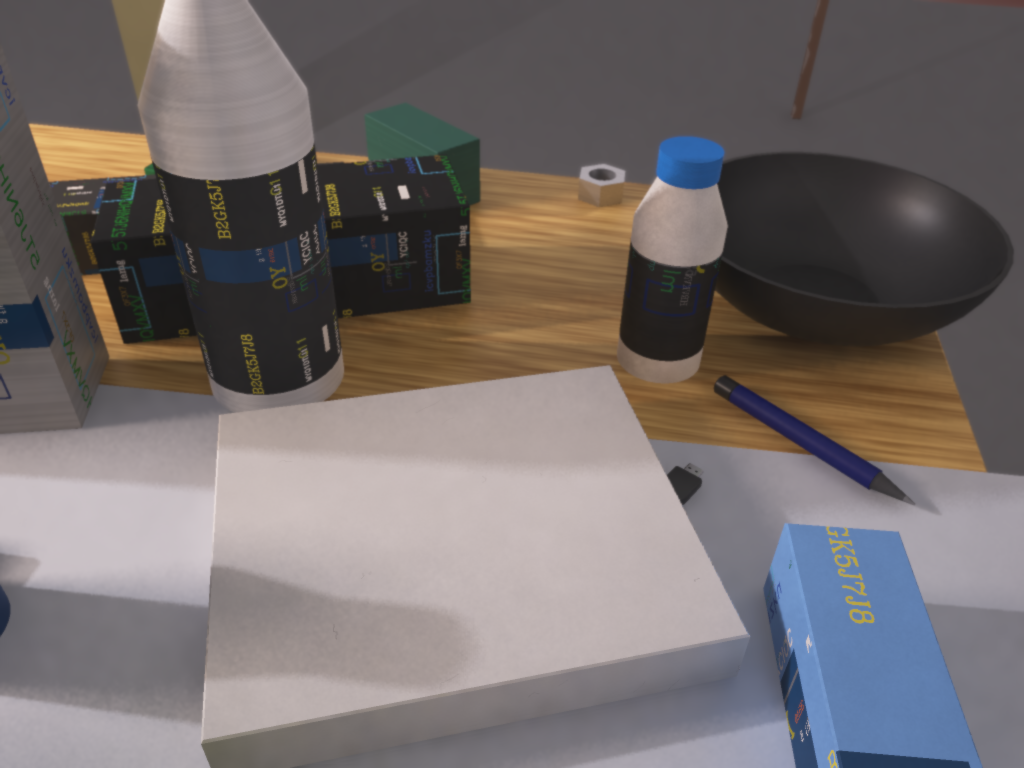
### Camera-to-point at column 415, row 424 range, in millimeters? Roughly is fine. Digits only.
387

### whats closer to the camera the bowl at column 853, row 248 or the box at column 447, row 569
box

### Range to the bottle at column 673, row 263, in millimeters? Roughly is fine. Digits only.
412

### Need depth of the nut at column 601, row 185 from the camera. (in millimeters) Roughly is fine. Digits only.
603

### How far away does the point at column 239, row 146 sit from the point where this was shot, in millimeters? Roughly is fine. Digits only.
341

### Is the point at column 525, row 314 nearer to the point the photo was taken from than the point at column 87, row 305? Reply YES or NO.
NO

